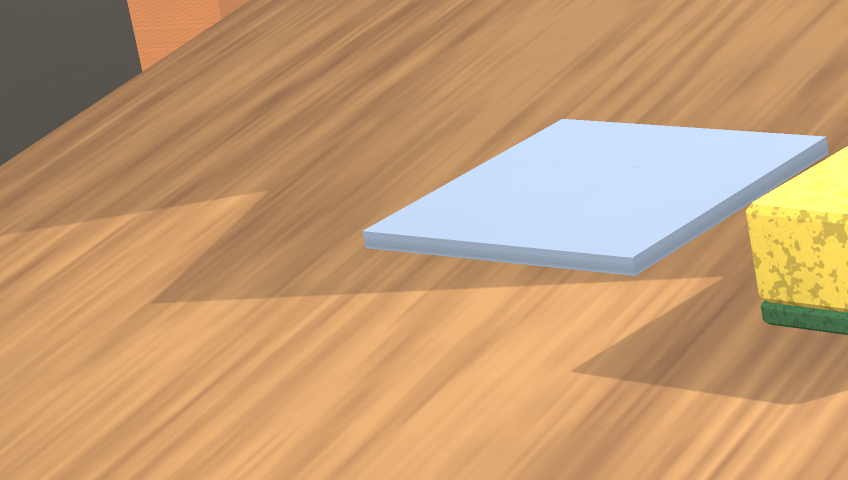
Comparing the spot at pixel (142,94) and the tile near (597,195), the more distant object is the spot at pixel (142,94).
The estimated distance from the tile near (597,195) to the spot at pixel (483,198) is 4 cm.
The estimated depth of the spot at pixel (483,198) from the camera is 102 cm.
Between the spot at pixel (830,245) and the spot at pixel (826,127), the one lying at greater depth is the spot at pixel (826,127).
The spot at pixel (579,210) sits 100 cm from the camera.
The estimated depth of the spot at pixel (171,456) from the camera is 89 cm.
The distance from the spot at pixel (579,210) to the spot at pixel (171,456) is 17 cm.
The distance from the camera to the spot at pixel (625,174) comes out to 102 cm.
